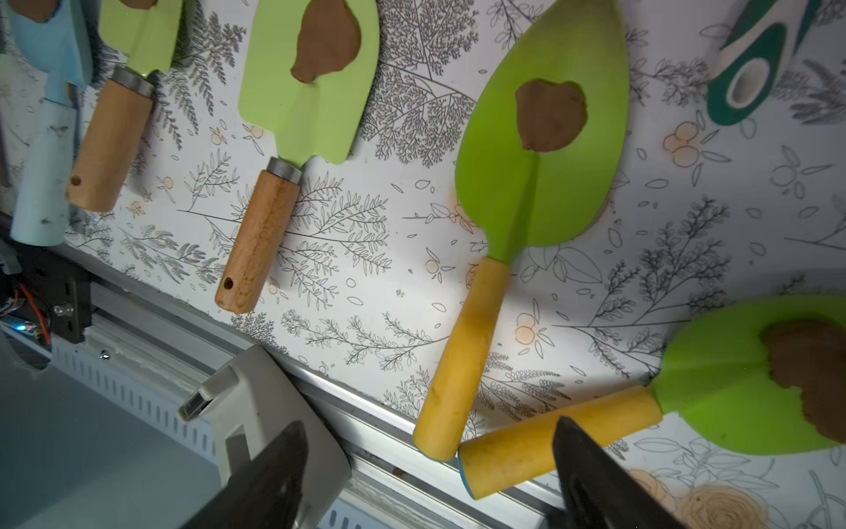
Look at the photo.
Input: Rotating the picture 90 degrees counterclockwise, which would sit farther left, the soiled trowel at (313, 114) or the green hand trowel at (533, 197)?
[a] the soiled trowel
[b] the green hand trowel
Output: [a]
Input: Scanning this photo from top to bottom, which do you reach first, the green hand trowel at (533, 197) or the soiled trowel at (313, 114)?
[a] the soiled trowel
[b] the green hand trowel
Output: [a]
Input: If a plan requires the green hand trowel at (533, 197) to be left of the gripper in the camera view, is that requirement met?
[a] yes
[b] no
Output: [b]
Input: Spin the picture half a turn in its own plane. Which side of the soiled trowel at (313, 114) is the green hand trowel at (533, 197) on then, left or right?
[a] left
[b] right
Output: [a]
